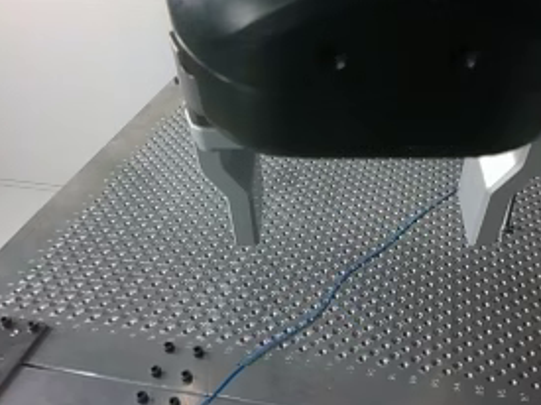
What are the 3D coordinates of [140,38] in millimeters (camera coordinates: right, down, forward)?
(-351, -447, 1672)

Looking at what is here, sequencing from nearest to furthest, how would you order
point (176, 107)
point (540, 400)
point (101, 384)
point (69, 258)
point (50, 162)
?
point (540, 400) → point (101, 384) → point (69, 258) → point (176, 107) → point (50, 162)

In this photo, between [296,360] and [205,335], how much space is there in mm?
97

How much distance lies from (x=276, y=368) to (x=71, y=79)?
147.3cm

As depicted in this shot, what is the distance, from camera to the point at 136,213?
79.1cm

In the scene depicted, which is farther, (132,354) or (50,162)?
(50,162)

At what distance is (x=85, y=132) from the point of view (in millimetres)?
1915

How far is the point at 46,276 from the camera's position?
694 mm

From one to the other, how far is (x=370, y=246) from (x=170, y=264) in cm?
23.8

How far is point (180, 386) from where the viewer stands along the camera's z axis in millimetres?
555

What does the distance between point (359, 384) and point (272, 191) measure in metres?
0.341

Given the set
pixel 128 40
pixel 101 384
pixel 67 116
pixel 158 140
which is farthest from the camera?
pixel 67 116

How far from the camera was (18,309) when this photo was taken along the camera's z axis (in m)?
0.651

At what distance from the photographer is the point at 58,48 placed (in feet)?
5.798

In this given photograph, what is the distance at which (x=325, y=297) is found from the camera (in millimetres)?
644

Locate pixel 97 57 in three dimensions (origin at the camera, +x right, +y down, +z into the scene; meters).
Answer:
(-0.487, -0.409, 1.748)

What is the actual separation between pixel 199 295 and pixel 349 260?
0.176 metres

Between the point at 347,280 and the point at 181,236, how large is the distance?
21.5 cm

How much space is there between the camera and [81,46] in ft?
5.704

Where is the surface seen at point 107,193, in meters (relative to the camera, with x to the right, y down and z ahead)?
(-0.220, -0.012, 0.832)

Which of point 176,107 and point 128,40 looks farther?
point 128,40

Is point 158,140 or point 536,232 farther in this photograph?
point 158,140

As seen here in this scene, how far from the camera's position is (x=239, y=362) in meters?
0.575
